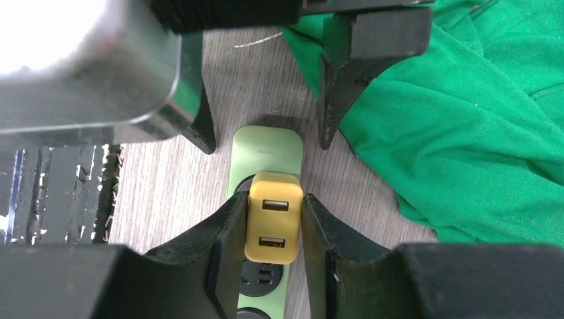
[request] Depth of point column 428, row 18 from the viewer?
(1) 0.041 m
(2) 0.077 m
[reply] 2
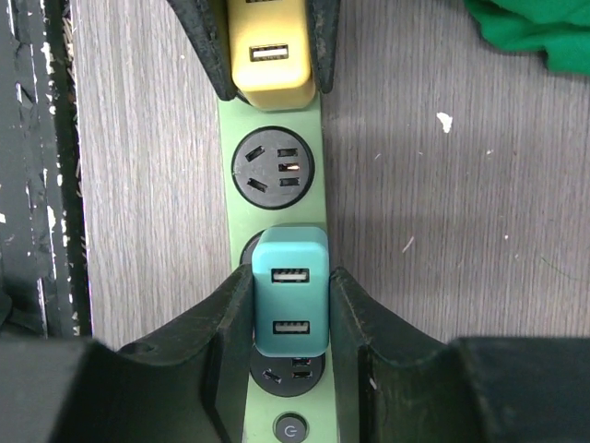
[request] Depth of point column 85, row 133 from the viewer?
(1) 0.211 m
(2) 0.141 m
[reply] 1
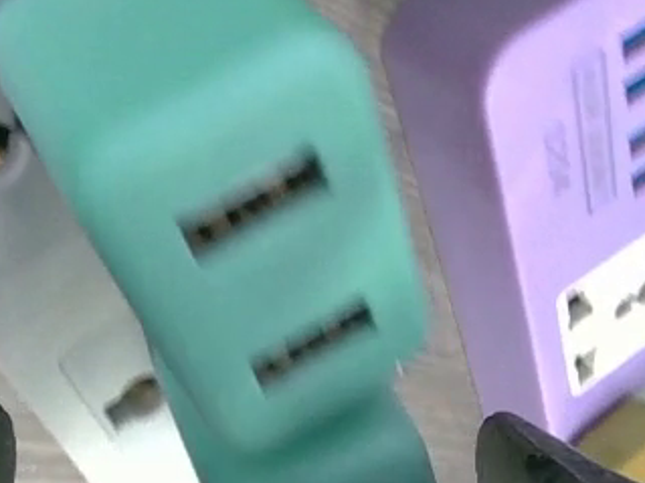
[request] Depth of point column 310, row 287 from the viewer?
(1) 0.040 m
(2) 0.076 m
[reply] 2
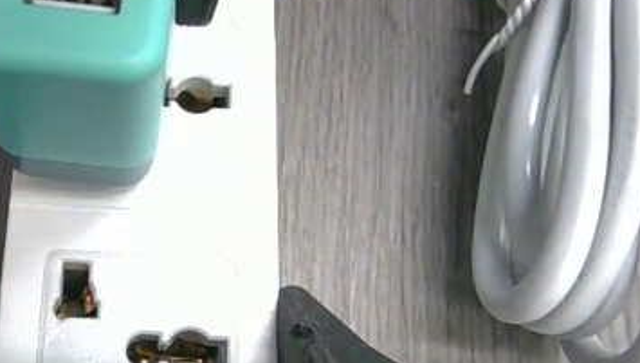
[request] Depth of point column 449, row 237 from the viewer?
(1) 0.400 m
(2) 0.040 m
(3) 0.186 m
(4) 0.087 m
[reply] 3
